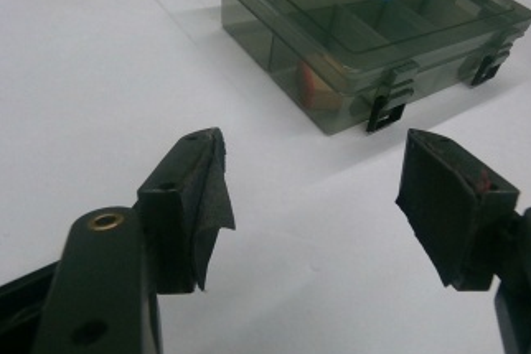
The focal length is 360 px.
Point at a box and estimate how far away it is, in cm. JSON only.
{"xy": [361, 45], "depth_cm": 19.0}
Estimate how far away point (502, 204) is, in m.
0.078
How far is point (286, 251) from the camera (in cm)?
16.0
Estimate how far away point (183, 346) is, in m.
0.129
